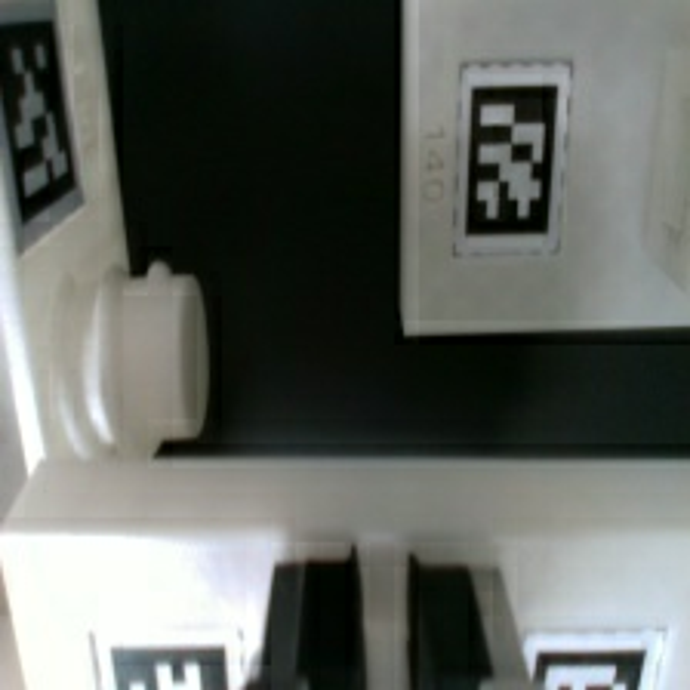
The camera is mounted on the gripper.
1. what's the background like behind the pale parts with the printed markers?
it's a plain, very dark surface, almost black.
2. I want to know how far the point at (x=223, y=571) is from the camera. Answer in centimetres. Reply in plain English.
7.5cm or so.
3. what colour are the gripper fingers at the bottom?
the gripper fingers are black.
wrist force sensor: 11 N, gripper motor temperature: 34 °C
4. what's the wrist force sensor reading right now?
the wrist force sensor reads 11 N.
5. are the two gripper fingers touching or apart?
apart, with a gap between them
